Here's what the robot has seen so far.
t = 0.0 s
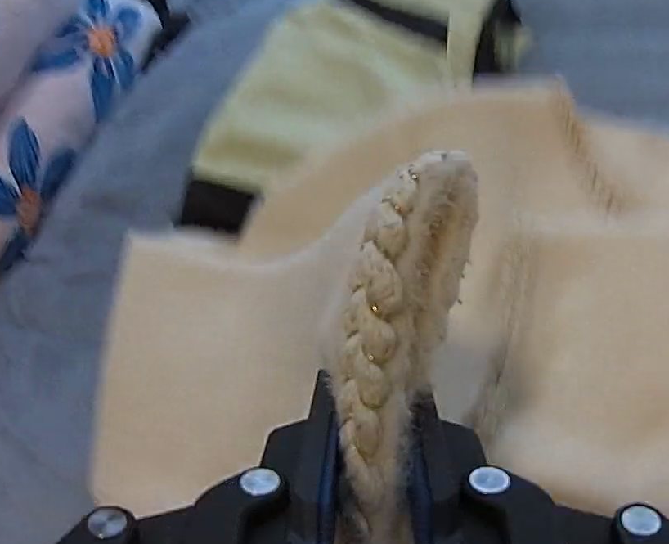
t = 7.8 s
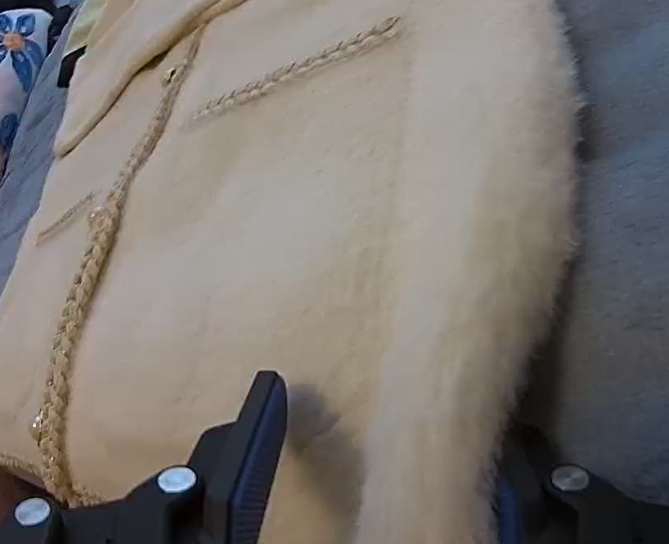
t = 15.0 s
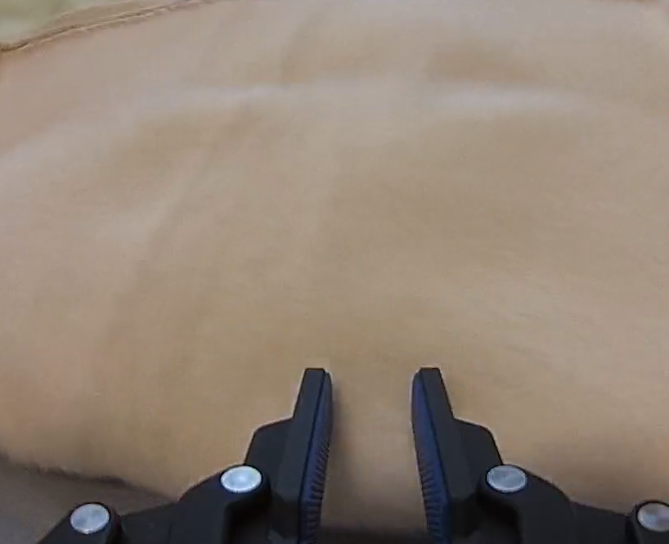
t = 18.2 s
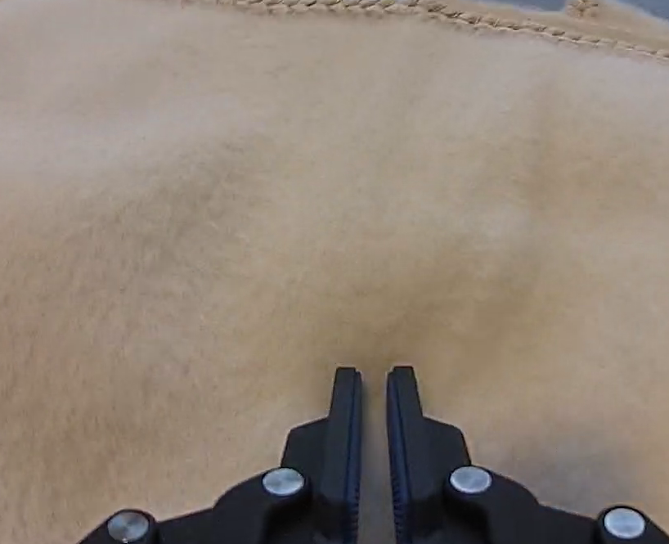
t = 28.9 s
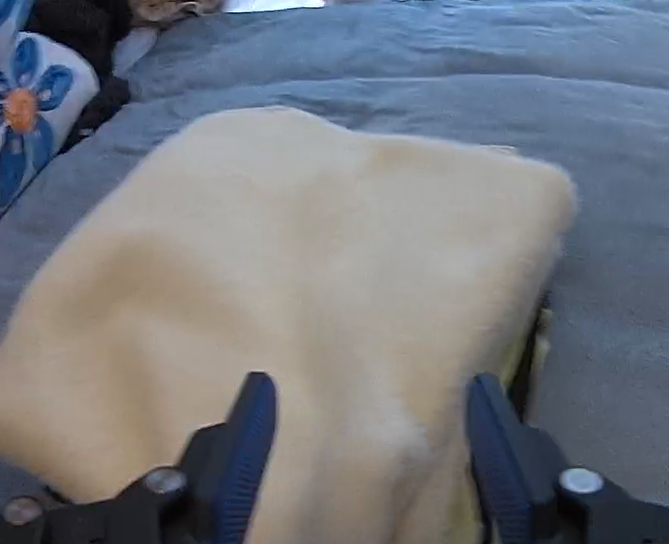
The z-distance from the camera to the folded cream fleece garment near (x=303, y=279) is 25.4 centimetres.
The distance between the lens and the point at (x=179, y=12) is 102.5 centimetres.
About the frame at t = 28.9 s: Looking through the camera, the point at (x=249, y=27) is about 90.8 centimetres away.
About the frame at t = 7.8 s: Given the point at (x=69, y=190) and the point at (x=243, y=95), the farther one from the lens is the point at (x=69, y=190).
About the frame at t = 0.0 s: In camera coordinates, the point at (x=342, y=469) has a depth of 9.1 centimetres.
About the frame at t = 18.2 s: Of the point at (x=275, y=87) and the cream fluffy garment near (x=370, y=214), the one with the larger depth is the point at (x=275, y=87).
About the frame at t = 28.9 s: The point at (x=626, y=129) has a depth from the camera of 39.4 centimetres.
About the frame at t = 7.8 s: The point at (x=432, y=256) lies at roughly 12.6 centimetres from the camera.
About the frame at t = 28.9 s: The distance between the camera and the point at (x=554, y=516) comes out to 7.0 centimetres.
